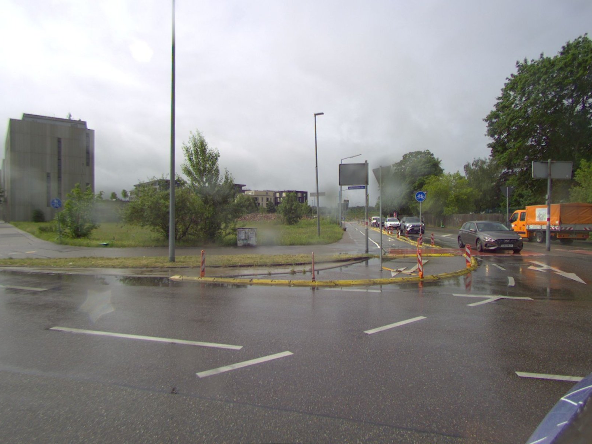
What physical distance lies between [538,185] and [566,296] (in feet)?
157

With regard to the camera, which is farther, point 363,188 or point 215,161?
point 215,161

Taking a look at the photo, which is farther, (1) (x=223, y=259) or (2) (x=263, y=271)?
(1) (x=223, y=259)

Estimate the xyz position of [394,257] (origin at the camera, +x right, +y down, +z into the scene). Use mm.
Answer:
(4270, 1479, 16221)

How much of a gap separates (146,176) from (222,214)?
4.89m

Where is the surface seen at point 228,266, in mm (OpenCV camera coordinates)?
(-2238, 1414, 11976)

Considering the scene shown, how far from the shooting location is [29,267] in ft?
37.9

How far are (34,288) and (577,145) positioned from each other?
5574cm

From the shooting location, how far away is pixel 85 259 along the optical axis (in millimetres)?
14564

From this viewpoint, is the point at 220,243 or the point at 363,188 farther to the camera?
the point at 220,243

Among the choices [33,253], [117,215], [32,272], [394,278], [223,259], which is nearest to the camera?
[394,278]

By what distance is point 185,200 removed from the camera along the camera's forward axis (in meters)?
20.9

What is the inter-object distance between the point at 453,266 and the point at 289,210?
141 feet

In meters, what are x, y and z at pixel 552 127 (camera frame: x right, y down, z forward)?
(29.63, -10.60, 43.94)

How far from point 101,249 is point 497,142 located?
154 feet

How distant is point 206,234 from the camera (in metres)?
21.3

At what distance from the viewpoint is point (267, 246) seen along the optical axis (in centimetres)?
2049

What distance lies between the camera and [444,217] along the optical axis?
59801mm

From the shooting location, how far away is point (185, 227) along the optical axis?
21436 mm

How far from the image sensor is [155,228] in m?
21.6

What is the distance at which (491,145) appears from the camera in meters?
47.9

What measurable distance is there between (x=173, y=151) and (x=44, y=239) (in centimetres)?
1868

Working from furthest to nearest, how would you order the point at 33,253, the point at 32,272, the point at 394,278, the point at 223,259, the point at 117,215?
the point at 117,215 → the point at 33,253 → the point at 223,259 → the point at 32,272 → the point at 394,278
